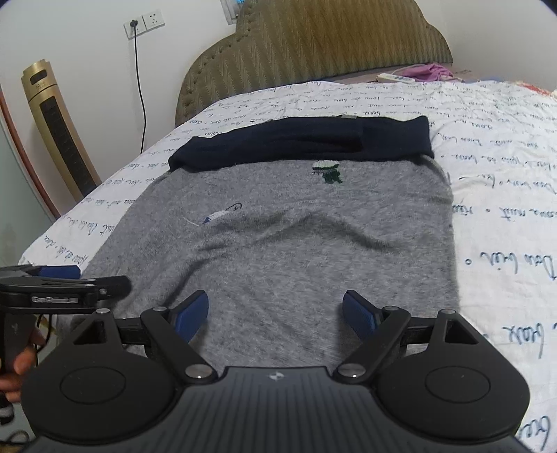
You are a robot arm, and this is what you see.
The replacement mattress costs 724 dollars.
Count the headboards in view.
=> There is one headboard.
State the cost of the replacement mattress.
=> The replacement mattress costs 724 dollars.
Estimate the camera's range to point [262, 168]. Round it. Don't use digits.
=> thirty-five centimetres
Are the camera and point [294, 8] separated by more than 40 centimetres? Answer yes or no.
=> yes
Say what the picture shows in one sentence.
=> The picture shows a grey and navy garment laid out on a patterned white bed sheet, with black gripper parts in the foreground.
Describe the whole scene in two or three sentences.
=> A dark grey garment with a navy section at its far end is spread out on a bed covered by a white sheet with a small pattern. Behind it is a curved, tan headboard against a pale wall. Black gripper parts are visible along the bottom of the view.
